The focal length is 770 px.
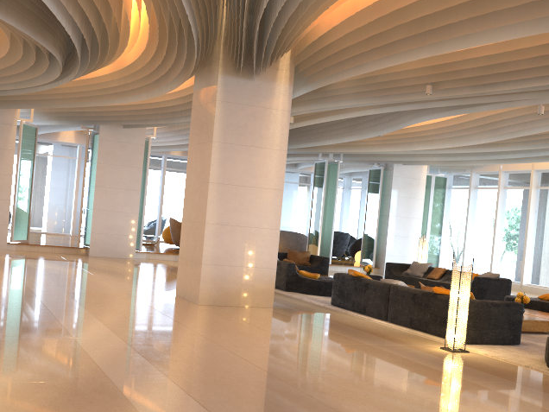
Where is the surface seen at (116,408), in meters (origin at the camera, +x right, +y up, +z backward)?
(-1.08, -1.39, -5.21)

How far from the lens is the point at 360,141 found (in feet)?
68.9

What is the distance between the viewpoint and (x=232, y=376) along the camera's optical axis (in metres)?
6.62

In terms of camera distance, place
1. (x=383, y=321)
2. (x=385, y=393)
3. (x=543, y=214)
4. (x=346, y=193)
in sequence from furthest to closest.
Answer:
(x=346, y=193), (x=543, y=214), (x=383, y=321), (x=385, y=393)

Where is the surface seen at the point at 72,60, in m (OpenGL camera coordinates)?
(-3.39, 2.45, -12.96)

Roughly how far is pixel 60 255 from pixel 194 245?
8.89 m

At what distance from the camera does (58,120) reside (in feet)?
68.8

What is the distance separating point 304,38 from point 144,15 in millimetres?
2988

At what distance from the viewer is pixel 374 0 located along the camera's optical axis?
8679 millimetres

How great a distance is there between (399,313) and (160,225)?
61.3 ft

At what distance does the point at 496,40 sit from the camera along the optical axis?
27.2ft

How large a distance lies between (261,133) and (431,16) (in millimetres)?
3980

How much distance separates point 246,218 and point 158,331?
3.53 meters

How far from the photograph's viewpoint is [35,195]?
89.3ft

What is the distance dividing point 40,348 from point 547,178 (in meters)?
17.8

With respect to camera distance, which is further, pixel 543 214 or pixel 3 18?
pixel 543 214

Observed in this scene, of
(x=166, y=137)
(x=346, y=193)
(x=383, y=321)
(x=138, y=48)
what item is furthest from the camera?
(x=346, y=193)

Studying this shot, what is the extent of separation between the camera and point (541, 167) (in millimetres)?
21617

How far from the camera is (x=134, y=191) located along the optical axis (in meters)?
20.9

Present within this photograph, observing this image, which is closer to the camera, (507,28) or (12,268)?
(507,28)

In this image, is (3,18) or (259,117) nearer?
(3,18)

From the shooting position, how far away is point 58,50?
11350mm

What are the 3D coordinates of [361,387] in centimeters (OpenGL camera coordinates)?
(76, -158, -663)
